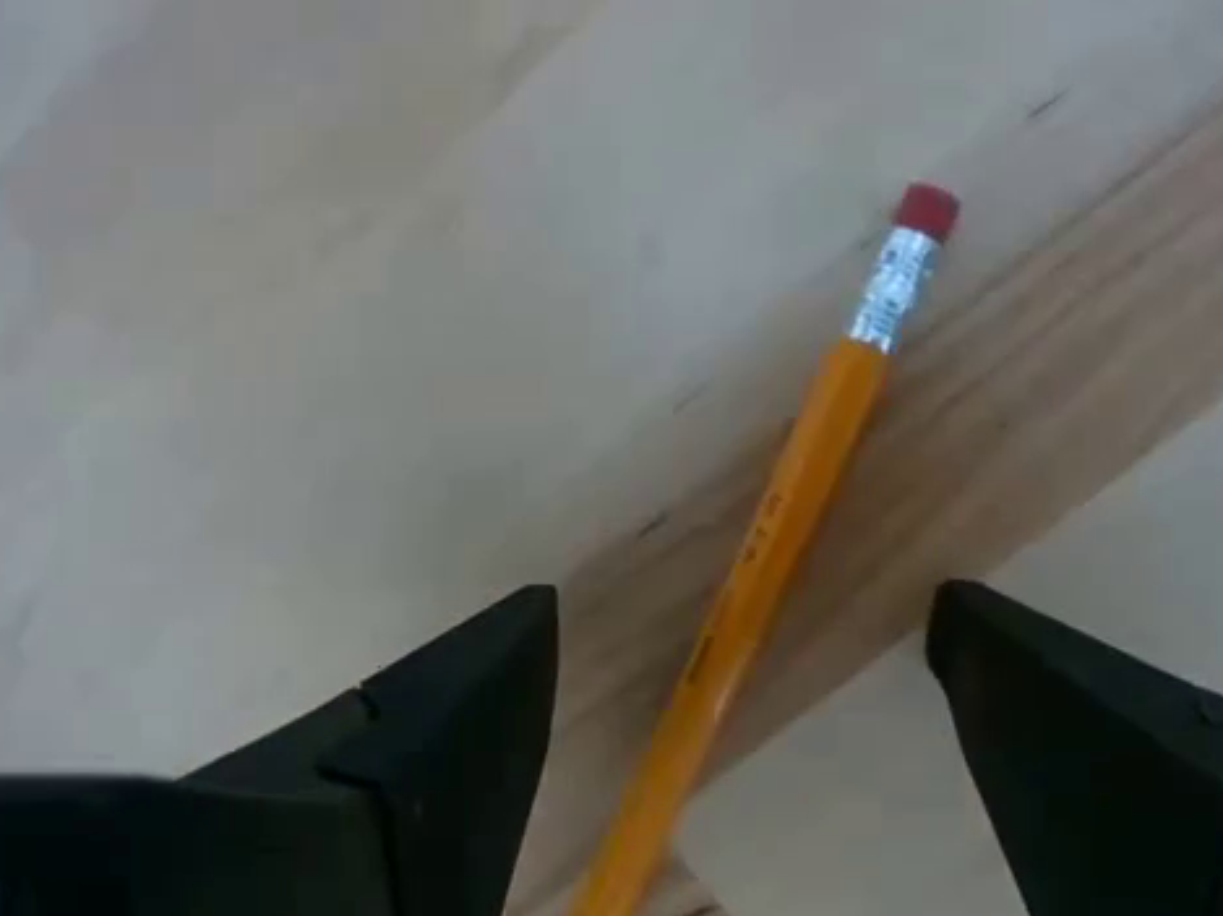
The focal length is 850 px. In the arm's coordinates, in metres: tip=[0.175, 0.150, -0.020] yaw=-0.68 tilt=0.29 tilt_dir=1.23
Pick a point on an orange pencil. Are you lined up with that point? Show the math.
Orange pencil: at (788, 512)
Going straight down, the gripper lands at: (756, 625)
Error right in the picture ≈ 0.003 m
Error up in the picture ≈ 0.015 m
Picture right, in the arm's axes = (cos(yaw), sin(yaw)) = (cos(-0.68), sin(-0.68)) = (0.778, -0.629)
Picture up, in the arm's axes = (-sin(yaw), cos(yaw)) = (0.629, 0.778)
Move = error right × picture right + error up × picture up = 0.003 × (0.778, -0.629) + 0.015 × (0.629, 0.778) = (0.012, 0.010) m
Goal = tip + move = (0.175, 0.150) + (0.012, 0.010) = (0.187, 0.160) m
Length of the move = √(0.012² + 0.010²) = 0.016 m
Lined up (within 0.02 m)? 0.016 < 0.02, so yes
